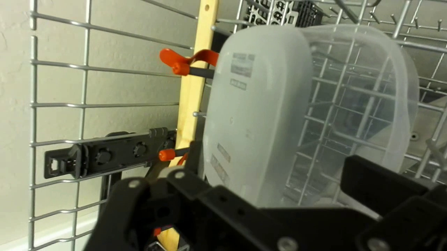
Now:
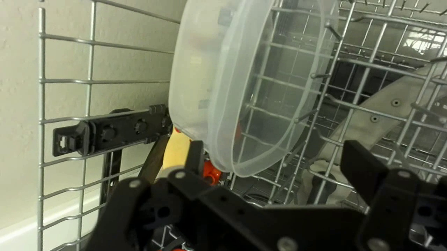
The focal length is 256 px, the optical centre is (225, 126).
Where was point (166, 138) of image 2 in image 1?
[166, 162]
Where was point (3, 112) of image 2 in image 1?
[14, 131]
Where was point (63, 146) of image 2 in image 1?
[54, 169]
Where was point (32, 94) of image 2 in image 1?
[42, 114]
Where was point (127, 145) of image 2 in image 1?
[125, 168]
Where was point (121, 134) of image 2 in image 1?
[118, 157]
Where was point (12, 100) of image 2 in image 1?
[23, 120]
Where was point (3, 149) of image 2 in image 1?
[13, 166]
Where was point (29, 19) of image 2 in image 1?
[42, 45]
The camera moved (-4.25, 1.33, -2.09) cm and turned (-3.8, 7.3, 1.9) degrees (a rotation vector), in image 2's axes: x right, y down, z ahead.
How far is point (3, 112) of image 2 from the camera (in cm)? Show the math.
Same point in image 1: (14, 131)
Lens distortion: small
With the camera's turn undone = (14, 131) rotated by (3.8, -7.3, -1.9) degrees = (-48, 122)
Shift in x = -48 − 3 = -51 px
Pixels from centre = -48 − 225 = -273 px
Depth = (focal length × move right − pixels from centre × move ahead) ÷ shift = (256 × (-4.25) − (-273) × (-2.09)) ÷ (-51) = (-1088 − 570.57) ÷ (-51) = -1658.57 ÷ (-51) = 32.5 cm
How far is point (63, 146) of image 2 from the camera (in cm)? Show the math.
Same point in image 1: (54, 169)
Lens distortion: small
With the camera's turn undone = (54, 169) rotated by (3.8, -7.3, -1.9) degrees = (6, 162)
Shift in x = 6 − 63 = -57 px
Pixels from centre = 6 − 225 = -219 px
Depth = (focal length × move right − pixels from centre × move ahead) ÷ shift = (256 × (-4.25) − (-219) × (-2.09)) ÷ (-57) = (-1088 − 457.71) ÷ (-57) = -1545.71 ÷ (-57) = 27.1 cm
